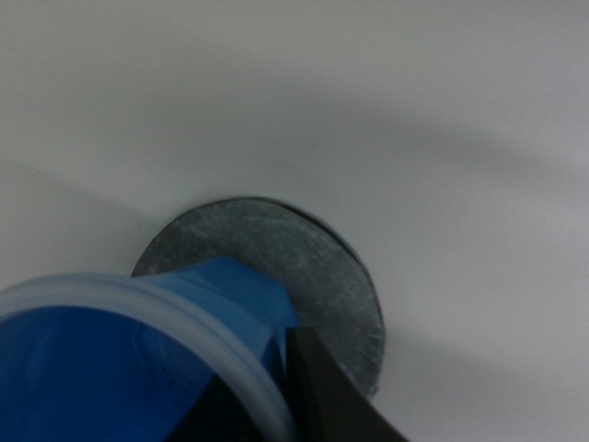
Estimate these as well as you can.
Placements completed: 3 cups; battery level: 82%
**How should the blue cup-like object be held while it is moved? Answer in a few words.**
Gently, keeping it upright

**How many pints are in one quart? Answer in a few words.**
Two pints

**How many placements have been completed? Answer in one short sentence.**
3 cups have been placed.

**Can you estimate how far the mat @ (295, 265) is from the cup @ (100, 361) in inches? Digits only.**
2.6

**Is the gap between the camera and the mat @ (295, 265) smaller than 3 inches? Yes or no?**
no

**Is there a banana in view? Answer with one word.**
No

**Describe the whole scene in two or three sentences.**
A blue cup-like object with a pale rim is in the lower left, close to the camera, with dark gripper fingers at its edge. Behind it is a round grey disc on a plain, pale surface. The lighting is dim and the picture is a little blurry.

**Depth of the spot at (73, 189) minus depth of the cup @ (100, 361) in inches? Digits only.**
1.4

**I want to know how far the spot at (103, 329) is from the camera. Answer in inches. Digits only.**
6.4

